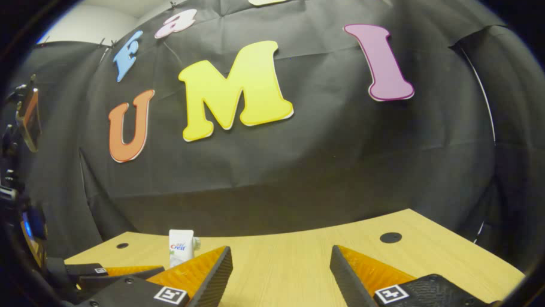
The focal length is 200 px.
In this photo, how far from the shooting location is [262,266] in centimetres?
34.4

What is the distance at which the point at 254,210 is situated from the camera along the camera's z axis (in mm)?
512

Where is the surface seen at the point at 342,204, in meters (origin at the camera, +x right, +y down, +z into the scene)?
(0.190, 0.155, 0.476)

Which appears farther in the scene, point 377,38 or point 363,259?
point 377,38

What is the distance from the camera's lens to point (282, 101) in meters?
0.517

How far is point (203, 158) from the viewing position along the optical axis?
0.548 meters

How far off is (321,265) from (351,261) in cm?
26.3

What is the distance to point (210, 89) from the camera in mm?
571

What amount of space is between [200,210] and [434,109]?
30.79 inches

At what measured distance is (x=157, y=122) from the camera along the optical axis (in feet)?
1.973

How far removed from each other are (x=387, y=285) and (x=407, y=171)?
485mm

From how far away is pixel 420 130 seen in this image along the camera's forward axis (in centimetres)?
41.1

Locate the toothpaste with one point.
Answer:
[180,247]

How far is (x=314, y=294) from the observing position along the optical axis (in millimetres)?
225

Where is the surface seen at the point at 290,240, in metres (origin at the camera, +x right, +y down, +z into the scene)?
(0.047, 0.256, 0.453)

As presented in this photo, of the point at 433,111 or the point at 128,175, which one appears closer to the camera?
the point at 433,111

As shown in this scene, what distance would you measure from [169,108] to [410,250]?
2.721ft
